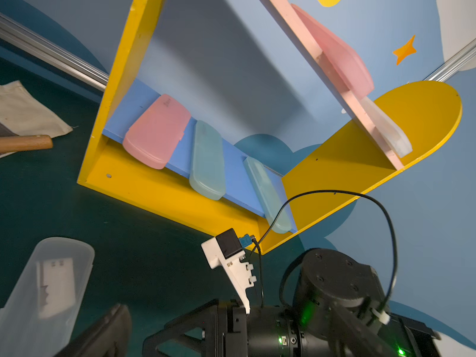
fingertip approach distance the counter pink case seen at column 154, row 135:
0.282 m
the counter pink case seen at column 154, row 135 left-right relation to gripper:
left
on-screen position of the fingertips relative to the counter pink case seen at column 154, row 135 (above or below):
below
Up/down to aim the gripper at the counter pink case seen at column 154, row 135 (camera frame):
up
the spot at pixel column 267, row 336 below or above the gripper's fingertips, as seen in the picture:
below
